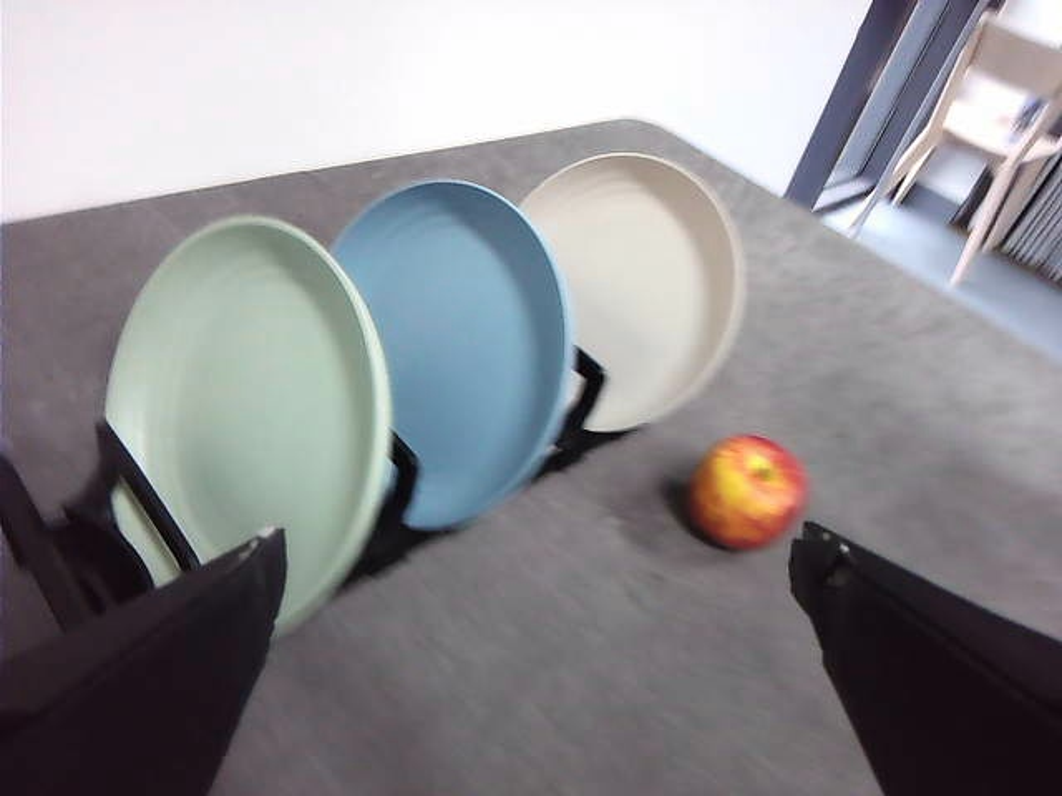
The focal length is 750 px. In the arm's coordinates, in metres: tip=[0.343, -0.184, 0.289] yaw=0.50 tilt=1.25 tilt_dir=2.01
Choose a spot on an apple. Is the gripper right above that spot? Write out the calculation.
Apple: pixel (750, 485)
Where the gripper would land: below the picture
Error right in the picture ≈ 0.172 m
Error up in the picture ≈ 0.250 m
Picture right, in the arm's axes = (cos(yaw), sin(yaw)) = (cos(0.50), sin(0.50)) = (0.878, 0.479)
Picture up, in the arm's axes = (-sin(yaw), cos(yaw)) = (-0.479, 0.878)
Move = error right × picture right + error up × picture up = 0.172 × (0.878, 0.479) + 0.250 × (-0.479, 0.878) = (0.031, 0.302) m
Target = tip + move = (0.343, -0.184) + (0.031, 0.302) = (0.374, 0.118) m
Length of the move = √(0.031² + 0.302²) = 0.304 m
Lined up (within 0.02 m)? 0.304 ≥ 0.02, so no
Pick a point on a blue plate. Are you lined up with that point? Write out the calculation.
Blue plate: pixel (455, 277)
Where the gripper would land: below the picture
Error right in the picture ≈ -0.030 m
Error up in the picture ≈ 0.313 m
Picture right, in the arm's axes = (cos(yaw), sin(yaw)) = (cos(0.50), sin(0.50)) = (0.878, 0.479)
Picture up, in the arm's axes = (-sin(yaw), cos(yaw)) = (-0.479, 0.878)
Move = error right × picture right + error up × picture up = -0.030 × (0.878, 0.479) + 0.313 × (-0.479, 0.878) = (-0.176, 0.260) m
Target = tip + move = (0.343, -0.184) + (-0.176, 0.260) = (0.167, 0.076) m
Length of the move = √((-0.176)² + 0.260²) = 0.314 m
Lined up (within 0.02 m)? 0.314 ≥ 0.02, so no
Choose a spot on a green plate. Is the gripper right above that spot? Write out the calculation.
Green plate: pixel (249, 397)
Where the gripper would land: below the picture
Error right in the picture ≈ -0.126 m
Error up in the picture ≈ 0.223 m
Picture right, in the arm's axes = (cos(yaw), sin(yaw)) = (cos(0.50), sin(0.50)) = (0.878, 0.479)
Picture up, in the arm's axes = (-sin(yaw), cos(yaw)) = (-0.479, 0.878)
Move = error right × picture right + error up × picture up = -0.126 × (0.878, 0.479) + 0.223 × (-0.479, 0.878) = (-0.217, 0.135) m
Target = tip + move = (0.343, -0.184) + (-0.217, 0.135) = (0.126, -0.049) m
Length of the move = √((-0.217)² + 0.135²) = 0.256 m
Lined up (within 0.02 m)? 0.256 ≥ 0.02, so no
